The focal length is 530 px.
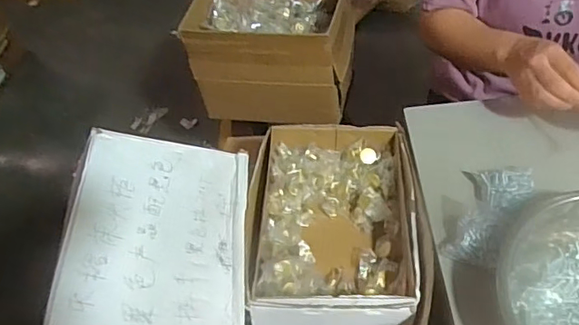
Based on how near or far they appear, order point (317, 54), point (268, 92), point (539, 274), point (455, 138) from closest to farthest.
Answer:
1. point (539, 274)
2. point (455, 138)
3. point (317, 54)
4. point (268, 92)

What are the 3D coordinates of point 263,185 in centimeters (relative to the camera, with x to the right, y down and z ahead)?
(-3.3, 3.1, 72.0)

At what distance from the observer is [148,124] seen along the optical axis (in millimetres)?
1903

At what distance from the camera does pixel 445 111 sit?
0.723 meters

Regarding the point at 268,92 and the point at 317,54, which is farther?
the point at 268,92

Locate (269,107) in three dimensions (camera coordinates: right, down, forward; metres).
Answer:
(-0.041, -0.118, 1.149)

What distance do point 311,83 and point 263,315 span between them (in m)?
0.543

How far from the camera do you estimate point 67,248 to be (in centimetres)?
58.5

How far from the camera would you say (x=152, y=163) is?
2.256ft

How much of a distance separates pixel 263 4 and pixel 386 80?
3.919 feet

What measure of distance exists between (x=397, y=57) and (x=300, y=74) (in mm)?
1225

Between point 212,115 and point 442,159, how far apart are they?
2.012ft

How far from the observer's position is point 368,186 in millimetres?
764

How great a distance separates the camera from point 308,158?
0.774m

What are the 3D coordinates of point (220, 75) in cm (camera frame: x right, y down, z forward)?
(-13.8, -17.8, 110.3)

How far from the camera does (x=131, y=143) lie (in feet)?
2.257

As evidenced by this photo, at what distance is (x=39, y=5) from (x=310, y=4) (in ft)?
4.712

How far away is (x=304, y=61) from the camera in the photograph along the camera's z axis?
1039 millimetres

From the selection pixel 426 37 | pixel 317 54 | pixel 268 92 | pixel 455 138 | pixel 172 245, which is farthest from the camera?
pixel 268 92

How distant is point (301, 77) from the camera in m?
1.065

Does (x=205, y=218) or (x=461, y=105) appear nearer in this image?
(x=205, y=218)

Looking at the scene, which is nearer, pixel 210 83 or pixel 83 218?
pixel 83 218

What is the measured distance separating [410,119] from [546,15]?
0.270 meters
